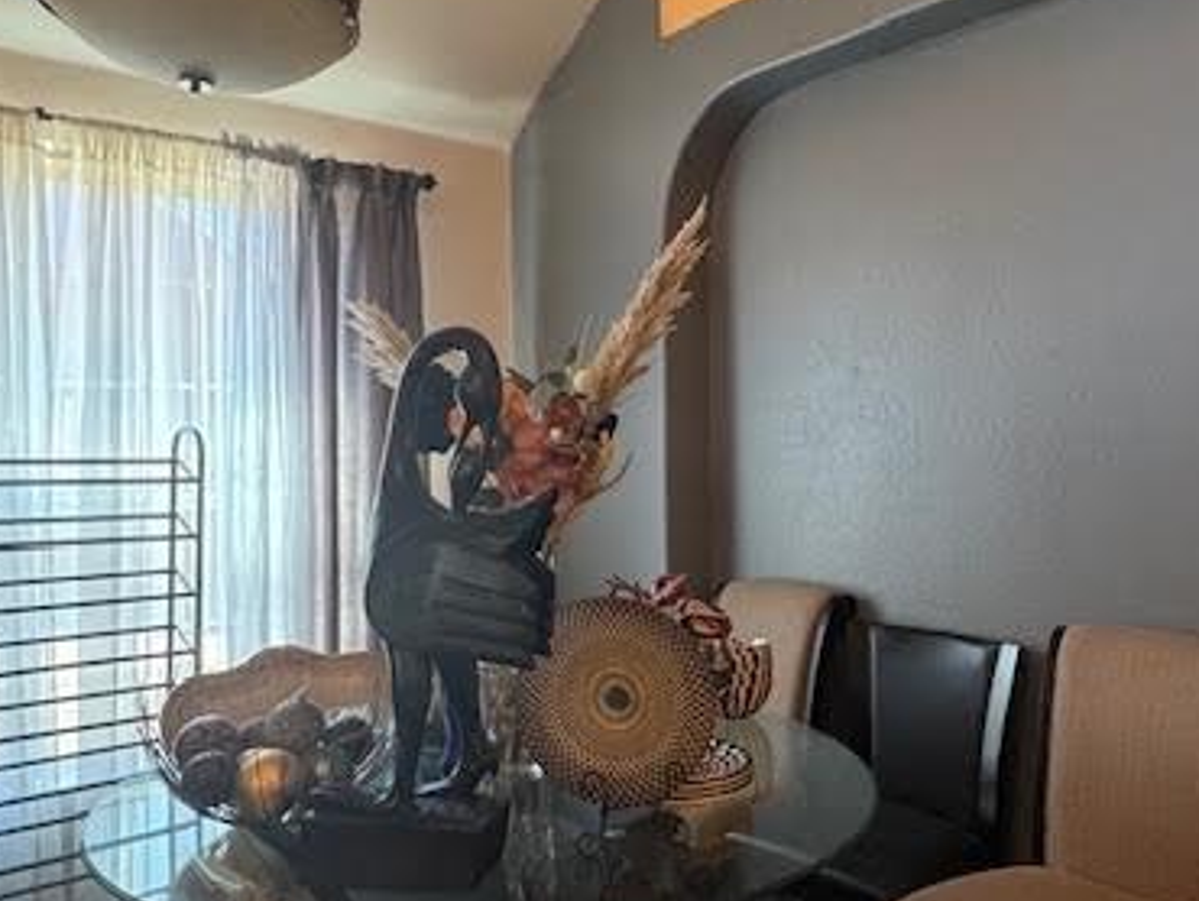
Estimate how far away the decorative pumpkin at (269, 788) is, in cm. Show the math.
Edges: (268, 746), (268, 821)
True size ≈ 10.5 cm
Apparent size = 821 − 746 = 75 px
Focal length ≈ 1070 px
Distance = focal length × true size / apparent size = 1070 × 10.5 / 75 = 149.8 cm
